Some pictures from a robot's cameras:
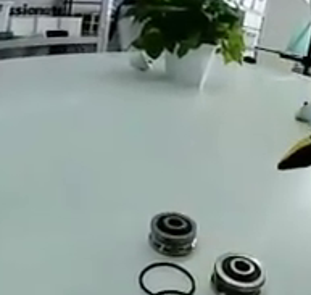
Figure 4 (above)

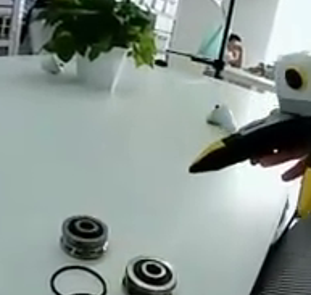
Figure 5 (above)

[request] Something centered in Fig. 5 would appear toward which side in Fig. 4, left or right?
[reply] right
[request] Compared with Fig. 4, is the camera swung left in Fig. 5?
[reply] no
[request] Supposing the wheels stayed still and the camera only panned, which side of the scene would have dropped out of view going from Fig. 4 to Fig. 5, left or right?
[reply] left
